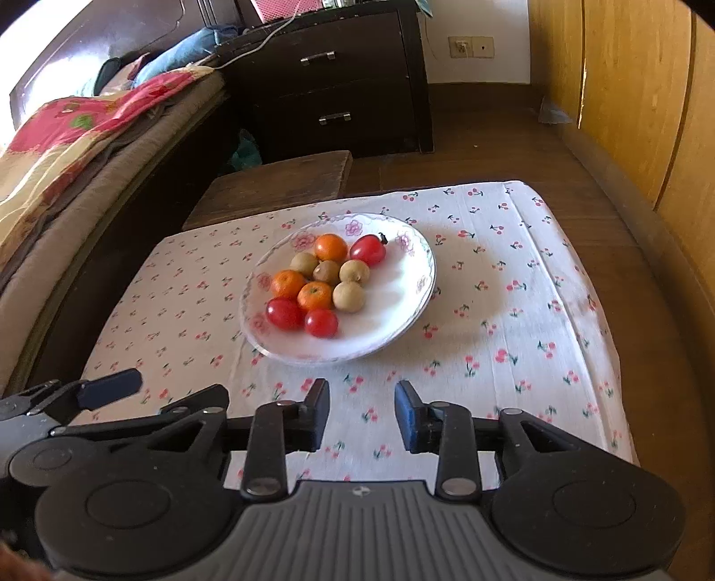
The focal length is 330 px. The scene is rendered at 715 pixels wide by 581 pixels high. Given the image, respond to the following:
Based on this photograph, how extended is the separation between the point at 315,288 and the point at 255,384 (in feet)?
0.340

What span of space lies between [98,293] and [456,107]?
1308mm

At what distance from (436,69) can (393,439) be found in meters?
1.305

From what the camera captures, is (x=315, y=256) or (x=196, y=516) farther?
(x=315, y=256)

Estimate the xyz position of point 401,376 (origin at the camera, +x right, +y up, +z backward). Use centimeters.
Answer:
(3.3, -5.2, -26.2)

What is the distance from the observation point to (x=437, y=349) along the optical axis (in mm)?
268

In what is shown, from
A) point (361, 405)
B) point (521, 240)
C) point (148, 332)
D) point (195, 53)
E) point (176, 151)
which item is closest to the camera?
point (361, 405)

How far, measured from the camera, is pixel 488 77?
3.283 ft

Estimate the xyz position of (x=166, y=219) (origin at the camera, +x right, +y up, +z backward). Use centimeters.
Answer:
(-39.6, 18.7, -57.6)

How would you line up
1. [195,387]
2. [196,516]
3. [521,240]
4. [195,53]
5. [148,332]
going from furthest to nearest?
[195,53] → [148,332] → [521,240] → [195,387] → [196,516]

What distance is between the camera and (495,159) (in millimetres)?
873

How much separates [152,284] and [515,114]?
134.1cm

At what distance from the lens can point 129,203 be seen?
47.7 cm

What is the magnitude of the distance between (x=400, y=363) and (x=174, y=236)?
447 millimetres

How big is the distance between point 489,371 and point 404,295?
0.337ft

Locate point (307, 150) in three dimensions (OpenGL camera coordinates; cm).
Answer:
(-16.7, 50.0, -94.7)

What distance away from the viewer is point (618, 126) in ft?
1.730

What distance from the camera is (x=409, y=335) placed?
0.926 ft

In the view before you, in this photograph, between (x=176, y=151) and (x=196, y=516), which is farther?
(x=176, y=151)

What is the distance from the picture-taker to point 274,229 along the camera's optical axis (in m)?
0.427

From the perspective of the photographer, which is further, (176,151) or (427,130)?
(427,130)

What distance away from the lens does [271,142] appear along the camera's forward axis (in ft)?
3.013

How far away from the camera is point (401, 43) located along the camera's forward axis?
661 mm
